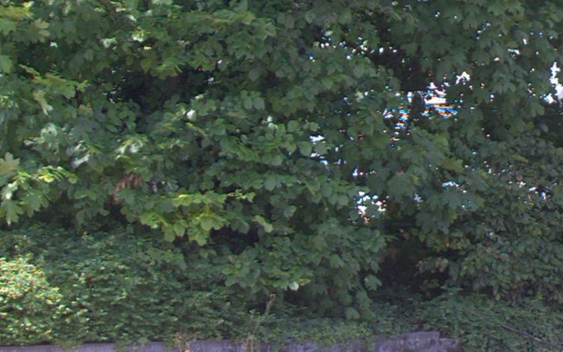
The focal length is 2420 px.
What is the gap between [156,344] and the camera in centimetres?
1855

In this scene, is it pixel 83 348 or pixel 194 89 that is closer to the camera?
pixel 83 348

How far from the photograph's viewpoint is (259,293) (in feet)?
62.6

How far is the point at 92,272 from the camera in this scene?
1836 centimetres

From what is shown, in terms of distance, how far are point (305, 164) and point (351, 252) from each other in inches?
32.8

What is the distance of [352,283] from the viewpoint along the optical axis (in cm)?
1973

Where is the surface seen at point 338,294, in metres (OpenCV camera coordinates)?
(0.46, 0.96, 19.67)

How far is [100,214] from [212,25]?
1.69 metres

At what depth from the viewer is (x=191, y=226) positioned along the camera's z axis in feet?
61.6

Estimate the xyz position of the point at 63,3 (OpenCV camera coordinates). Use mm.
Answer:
(-1657, -1299, 18471)

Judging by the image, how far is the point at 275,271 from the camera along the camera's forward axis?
18974 millimetres

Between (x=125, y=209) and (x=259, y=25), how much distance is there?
6.12ft

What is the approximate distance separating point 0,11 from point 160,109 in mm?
1501

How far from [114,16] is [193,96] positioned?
995 mm

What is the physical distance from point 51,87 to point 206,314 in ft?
6.91

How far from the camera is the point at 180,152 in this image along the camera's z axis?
1895 centimetres

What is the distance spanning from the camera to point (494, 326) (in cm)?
2002

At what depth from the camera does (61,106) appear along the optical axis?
1866 centimetres

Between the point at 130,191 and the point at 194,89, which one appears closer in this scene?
the point at 130,191

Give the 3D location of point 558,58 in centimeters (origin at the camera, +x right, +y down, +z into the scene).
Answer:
(234, -98, 2036)
